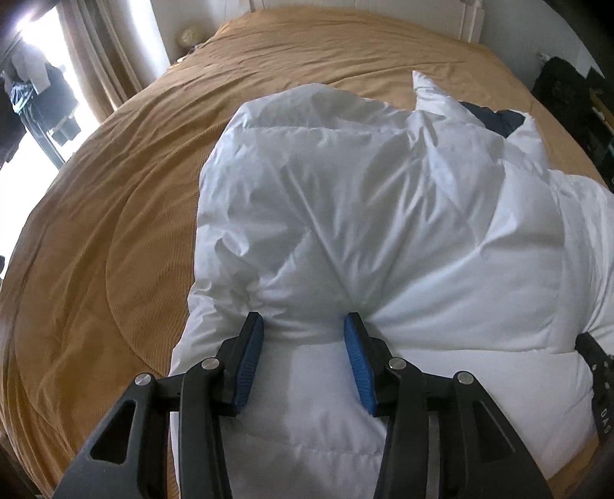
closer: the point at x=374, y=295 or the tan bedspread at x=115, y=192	point at x=374, y=295
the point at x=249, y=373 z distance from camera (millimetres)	81
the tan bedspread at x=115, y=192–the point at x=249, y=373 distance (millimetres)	280
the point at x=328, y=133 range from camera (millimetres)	121
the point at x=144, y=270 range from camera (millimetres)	168
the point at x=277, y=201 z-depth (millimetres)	115
